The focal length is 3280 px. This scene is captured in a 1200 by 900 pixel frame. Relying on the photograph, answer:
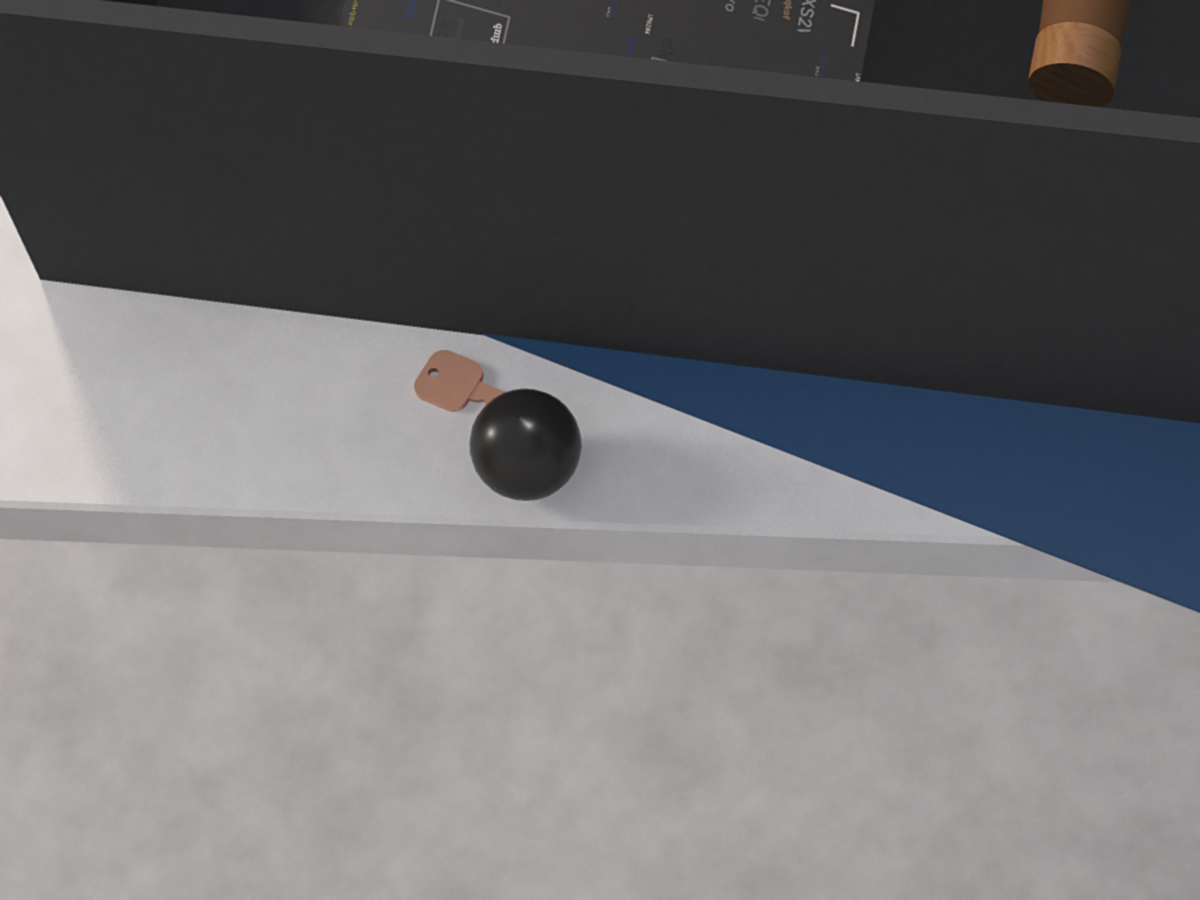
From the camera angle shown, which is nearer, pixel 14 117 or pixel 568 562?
pixel 14 117

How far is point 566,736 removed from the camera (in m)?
1.862

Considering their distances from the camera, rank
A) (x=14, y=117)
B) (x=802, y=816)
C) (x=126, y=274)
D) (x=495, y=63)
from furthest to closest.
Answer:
(x=802, y=816), (x=126, y=274), (x=14, y=117), (x=495, y=63)

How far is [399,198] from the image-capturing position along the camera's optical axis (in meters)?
1.142

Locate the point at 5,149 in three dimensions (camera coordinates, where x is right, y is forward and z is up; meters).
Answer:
(-0.212, 1.169, 0.107)

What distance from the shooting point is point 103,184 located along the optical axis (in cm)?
117.6

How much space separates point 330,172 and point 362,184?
0.47 inches

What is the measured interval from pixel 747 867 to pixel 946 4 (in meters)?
0.682

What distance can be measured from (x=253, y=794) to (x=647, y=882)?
233mm

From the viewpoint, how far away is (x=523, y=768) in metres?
1.855

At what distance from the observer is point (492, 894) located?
1.819 metres

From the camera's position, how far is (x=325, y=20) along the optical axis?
129.0 cm

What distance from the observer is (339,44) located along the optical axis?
1.071m

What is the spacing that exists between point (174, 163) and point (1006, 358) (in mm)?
299

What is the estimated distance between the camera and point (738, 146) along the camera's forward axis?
107.0 cm

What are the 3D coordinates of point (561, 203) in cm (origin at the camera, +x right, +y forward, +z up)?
(-1.3, 112.2, 8.4)

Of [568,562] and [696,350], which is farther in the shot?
[568,562]

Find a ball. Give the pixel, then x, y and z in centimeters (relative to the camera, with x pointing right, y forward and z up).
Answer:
(525, 444), at (-2.6, 114.2, 0.2)
